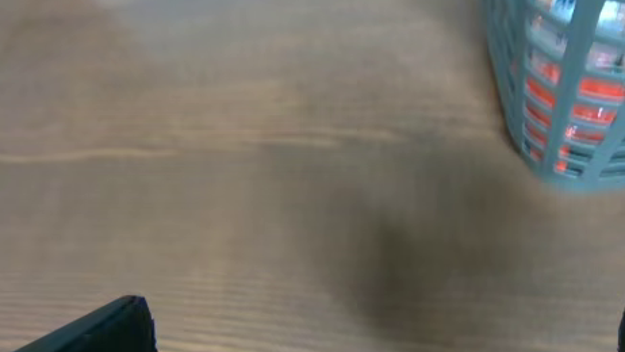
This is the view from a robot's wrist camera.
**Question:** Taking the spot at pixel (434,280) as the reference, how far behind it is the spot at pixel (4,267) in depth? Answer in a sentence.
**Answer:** The depth gap between the spot at pixel (434,280) and the farther spot at pixel (4,267) is 0.116 meters.

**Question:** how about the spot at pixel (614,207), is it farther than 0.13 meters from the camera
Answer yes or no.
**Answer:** Yes.

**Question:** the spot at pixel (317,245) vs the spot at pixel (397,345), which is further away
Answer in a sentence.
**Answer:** Between the spot at pixel (317,245) and the spot at pixel (397,345), the greater distance from the camera belongs to the spot at pixel (317,245).

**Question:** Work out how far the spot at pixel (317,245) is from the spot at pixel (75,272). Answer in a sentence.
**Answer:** Measured in 3D, the distance from the spot at pixel (317,245) to the spot at pixel (75,272) is 0.215 meters.

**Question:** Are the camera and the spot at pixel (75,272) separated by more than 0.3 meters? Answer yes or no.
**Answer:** Yes.

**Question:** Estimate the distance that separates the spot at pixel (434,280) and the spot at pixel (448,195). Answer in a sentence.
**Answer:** Taking depth into account, the spot at pixel (434,280) and the spot at pixel (448,195) are 0.068 meters apart.

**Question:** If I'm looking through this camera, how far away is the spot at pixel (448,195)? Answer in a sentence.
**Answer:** The estimated depth of the spot at pixel (448,195) from the camera is 0.336 meters.

